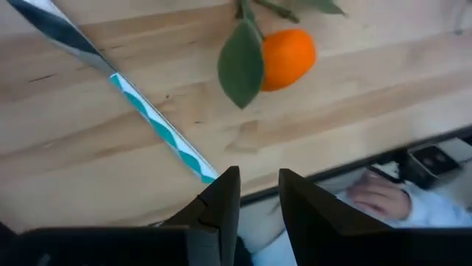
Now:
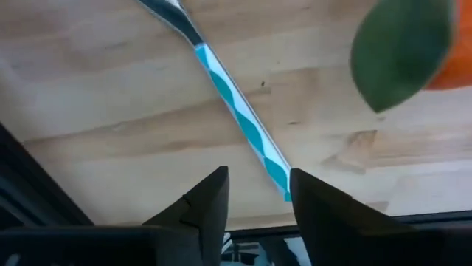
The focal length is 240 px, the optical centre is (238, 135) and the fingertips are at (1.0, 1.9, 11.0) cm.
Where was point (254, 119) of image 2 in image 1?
[166, 124]
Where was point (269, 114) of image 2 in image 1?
[177, 118]
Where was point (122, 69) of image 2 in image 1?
[49, 96]
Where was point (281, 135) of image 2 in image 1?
[190, 132]
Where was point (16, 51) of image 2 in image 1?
out of view
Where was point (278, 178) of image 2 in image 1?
[193, 165]
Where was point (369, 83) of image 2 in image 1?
[232, 90]
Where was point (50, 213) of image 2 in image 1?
out of view
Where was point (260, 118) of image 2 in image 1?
[170, 122]
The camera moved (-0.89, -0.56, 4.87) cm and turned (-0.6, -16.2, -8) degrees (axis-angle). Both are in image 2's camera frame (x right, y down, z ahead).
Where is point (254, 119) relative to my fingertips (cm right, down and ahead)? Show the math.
In image 1: (166, 124)
Lens distortion: small
Without the rotation = (166, 124) rotated by (0.6, 16.2, 8) degrees = (238, 117)
Disparity in x = 238 − 254 = -16 px
Pixels from centre = 238 − 238 = 0 px
Depth = (focal length × move right − pixels from centre × move ahead) ÷ disparity = (240 × (-0.89) − 0 × 4.87) ÷ (-16) = (-213.6 − 0) ÷ (-16) = -213.6 ÷ (-16) = 13.3 cm
Right of the camera = (x − centre x) × depth ÷ focal length = (254 − 238) × 13.3 ÷ 240 = 0.9 cm
Down from the camera = (y − centre y) × depth ÷ focal length = (119 − 135) × 13.3 ÷ 240 = -0.9 cm
From the fingertips = (right, down, depth) − fingertips = (0.9, -0.9, 13.3) − (1.0, 1.9, 11.0) = (-0.1, -2.8, 2.3) cm
Between the fingers? no
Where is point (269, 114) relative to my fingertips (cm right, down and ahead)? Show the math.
In image 1: (177, 118)
Lens distortion: small
Without the rotation = (177, 118) rotated by (0.6, 16.2, 8) degrees = (249, 113)
Disparity in x = 249 − 269 = -20 px
Pixels from centre = 249 − 238 = 11 px
Depth = (focal length × move right − pixels from centre × move ahead) ÷ disparity = (240 × (-0.89) − 11 × 4.87) ÷ (-20) = (-213.6 − 53.57) ÷ (-20) = -267.17 ÷ (-20) = 13.4 cm
Right of the camera = (x − centre x) × depth ÷ focal length = (269 − 238) × 13.4 ÷ 240 = 1.7 cm
Down from the camera = (y − centre y) × depth ÷ focal length = (114 − 135) × 13.4 ÷ 240 = -1.2 cm
From the fingertips = (right, down, depth) − fingertips = (1.7, -1.2, 13.4) − (1.0, 1.9, 11.0) = (0.7, -3.1, 2.4) cm
Between the fingers? no
